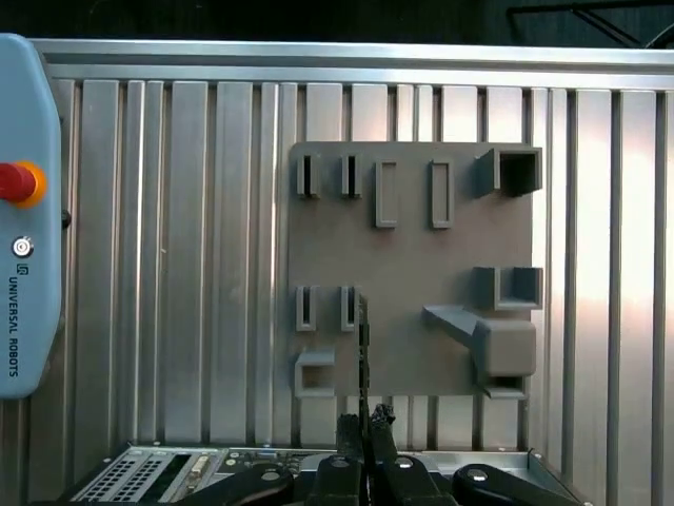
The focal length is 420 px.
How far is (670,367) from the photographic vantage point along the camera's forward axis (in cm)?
36.1

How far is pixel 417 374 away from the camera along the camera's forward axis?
0.36 meters

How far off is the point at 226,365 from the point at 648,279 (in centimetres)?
37.6

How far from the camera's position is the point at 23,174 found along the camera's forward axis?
31.5 cm

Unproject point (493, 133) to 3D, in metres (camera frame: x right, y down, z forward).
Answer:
(0.138, -0.110, 0.364)

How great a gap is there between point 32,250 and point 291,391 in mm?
239

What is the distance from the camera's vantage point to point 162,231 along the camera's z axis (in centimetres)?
36.6

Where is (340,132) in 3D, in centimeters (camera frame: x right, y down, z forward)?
(0.5, -11.0, 36.4)

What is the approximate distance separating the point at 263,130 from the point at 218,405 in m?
0.24

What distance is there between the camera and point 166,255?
1.198 ft

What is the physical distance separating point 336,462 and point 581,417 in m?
0.34

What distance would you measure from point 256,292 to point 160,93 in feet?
0.64

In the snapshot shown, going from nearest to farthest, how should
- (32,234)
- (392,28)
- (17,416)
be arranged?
(32,234), (17,416), (392,28)

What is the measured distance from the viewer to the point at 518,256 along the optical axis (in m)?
0.36

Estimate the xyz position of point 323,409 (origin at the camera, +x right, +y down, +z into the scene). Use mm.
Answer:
(-10, 131, 361)

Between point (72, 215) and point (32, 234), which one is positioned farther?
point (72, 215)

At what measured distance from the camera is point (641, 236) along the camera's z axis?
0.36 metres

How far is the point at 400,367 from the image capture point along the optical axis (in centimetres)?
35.7

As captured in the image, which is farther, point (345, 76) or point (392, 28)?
point (392, 28)

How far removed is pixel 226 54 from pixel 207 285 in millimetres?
203

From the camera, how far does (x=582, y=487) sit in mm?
361

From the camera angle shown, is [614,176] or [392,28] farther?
[392,28]

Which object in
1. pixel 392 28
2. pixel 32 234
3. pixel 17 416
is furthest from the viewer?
pixel 392 28
